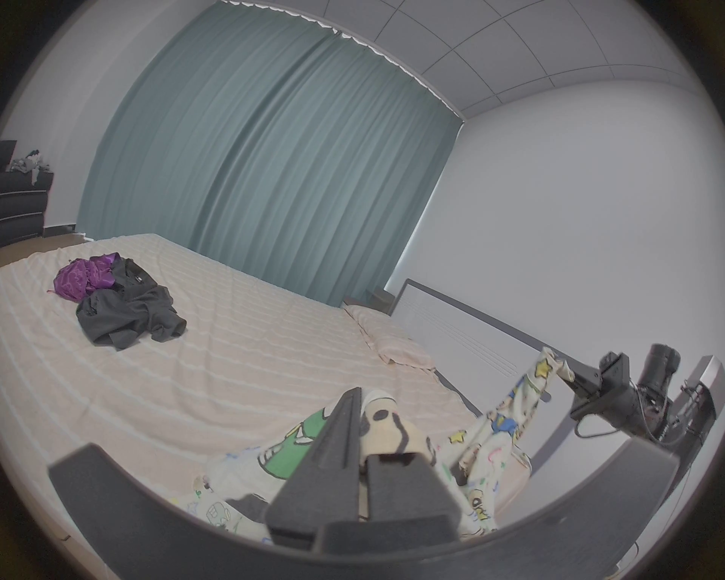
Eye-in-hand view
Q1. What's the distance from my viewpoint to the spot at pixel <433, 186>?
[1] 3.0 ft
[2] 6.0 ft
A1. 2

Q2. Find which of the spot at pixel <308, 292> and the spot at pixel <429, 419> lies farther from the camera.
[1] the spot at pixel <429, 419>
[2] the spot at pixel <308, 292>
A2. 2

Q3. how far away is the spot at pixel <265, 438> from the camera in this shot
[1] 1.8 ft
[2] 0.3 ft
[3] 1.0 ft
[4] 0.6 ft
A3. 3

Q4. What's farther from the viewpoint: the spot at pixel <215, 381> or the spot at pixel <394, 176>?
[1] the spot at pixel <215, 381>
[2] the spot at pixel <394, 176>
A4. 2

Q5. does the camera sit more than 2.3 ft from the spot at pixel <335, 177>
[1] No
[2] Yes
A5. 2

